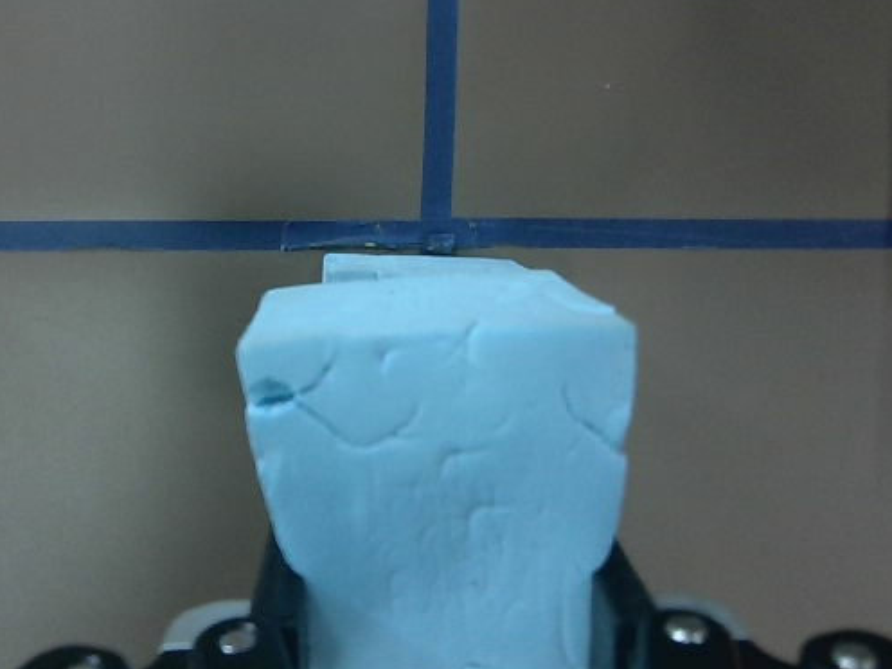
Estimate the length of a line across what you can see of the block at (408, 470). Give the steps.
Physical span ~ 5.9 cm
Edges: (258, 470), (624, 470)
Span in pixels = 624 - 258 = 366 px
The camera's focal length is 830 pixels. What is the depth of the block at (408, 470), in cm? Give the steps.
Distance from the camera = focal length * physical span / span in pixels = 830 * 5.9 / 366 = 13.4 cm
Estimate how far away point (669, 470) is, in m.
0.27
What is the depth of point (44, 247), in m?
0.26
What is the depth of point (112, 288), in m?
0.26
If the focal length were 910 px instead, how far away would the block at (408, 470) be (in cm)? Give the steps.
Distance from the camera = focal length * physical span / span in pixels = 910 * 5.9 / 366 = 14.7 cm
